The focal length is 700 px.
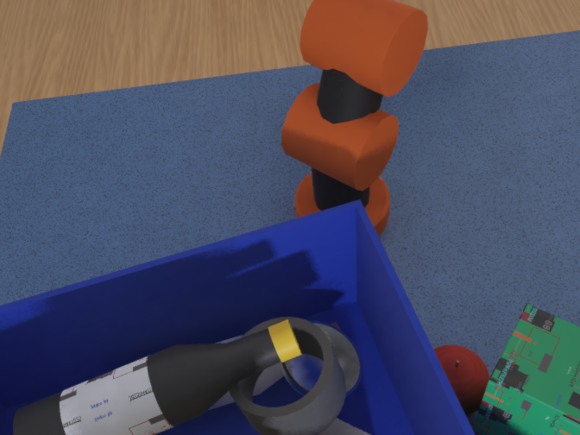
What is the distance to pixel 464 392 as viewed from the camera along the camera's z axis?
637mm

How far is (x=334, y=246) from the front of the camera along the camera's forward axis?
26.28 inches

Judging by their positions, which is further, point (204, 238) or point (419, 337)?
point (204, 238)

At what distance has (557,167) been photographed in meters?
0.856

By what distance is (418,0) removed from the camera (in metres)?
2.144

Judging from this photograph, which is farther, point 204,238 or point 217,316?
point 204,238

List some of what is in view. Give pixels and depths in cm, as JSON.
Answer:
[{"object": "bottle", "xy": [157, 387], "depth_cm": 53.4}]

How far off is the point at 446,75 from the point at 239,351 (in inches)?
22.65

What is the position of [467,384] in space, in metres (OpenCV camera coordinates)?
(0.160, 0.151, 0.638)

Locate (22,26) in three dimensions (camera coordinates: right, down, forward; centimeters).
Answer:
(-87.7, -62.6, 224.4)

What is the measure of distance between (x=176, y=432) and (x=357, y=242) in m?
0.260

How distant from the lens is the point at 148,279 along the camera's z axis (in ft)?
2.030

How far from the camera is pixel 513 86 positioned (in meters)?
0.945

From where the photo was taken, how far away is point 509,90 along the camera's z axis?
94.2 centimetres

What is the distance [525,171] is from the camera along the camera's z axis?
0.856 m

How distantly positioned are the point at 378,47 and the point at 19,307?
0.389m

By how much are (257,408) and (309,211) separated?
299mm
